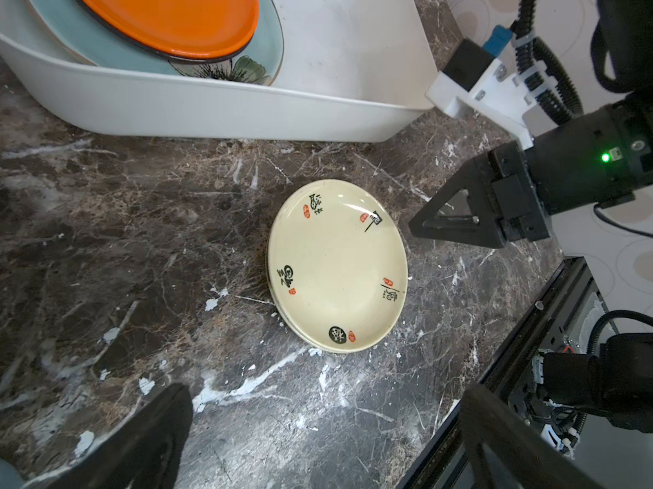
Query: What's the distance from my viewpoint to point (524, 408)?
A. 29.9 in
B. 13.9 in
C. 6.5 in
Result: B.
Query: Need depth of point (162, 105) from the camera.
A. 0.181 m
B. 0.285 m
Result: A.
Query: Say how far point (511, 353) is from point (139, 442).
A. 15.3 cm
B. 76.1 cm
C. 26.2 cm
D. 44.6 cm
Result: D.
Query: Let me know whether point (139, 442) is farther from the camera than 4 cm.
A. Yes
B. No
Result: A.
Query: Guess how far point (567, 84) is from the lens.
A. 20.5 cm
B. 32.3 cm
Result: A.
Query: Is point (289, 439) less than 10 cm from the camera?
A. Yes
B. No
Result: B.
